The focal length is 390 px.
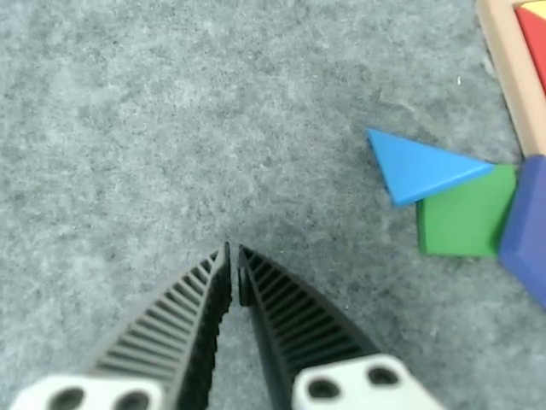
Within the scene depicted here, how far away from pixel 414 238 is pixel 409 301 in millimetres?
23

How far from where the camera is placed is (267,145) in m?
0.15

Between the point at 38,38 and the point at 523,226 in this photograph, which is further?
the point at 38,38

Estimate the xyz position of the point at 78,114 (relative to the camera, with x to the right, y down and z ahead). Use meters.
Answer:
(-0.073, -0.034, 0.154)

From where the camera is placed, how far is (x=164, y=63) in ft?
0.52

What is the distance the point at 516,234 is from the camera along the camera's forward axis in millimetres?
128

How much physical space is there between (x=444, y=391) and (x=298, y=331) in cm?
7.8

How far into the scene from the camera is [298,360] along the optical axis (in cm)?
8.1

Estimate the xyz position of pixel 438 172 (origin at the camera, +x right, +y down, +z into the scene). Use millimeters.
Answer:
(60, -10, 133)

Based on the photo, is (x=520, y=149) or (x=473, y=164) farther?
(x=520, y=149)

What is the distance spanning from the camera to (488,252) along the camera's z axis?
0.14 metres

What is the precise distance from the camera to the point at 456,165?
0.13 meters

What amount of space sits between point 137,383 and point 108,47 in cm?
13.8

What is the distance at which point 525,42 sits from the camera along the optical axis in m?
0.15

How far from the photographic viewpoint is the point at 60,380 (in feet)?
0.23

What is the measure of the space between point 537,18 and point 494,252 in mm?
95

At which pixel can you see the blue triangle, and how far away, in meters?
(423, 166), 0.136 meters
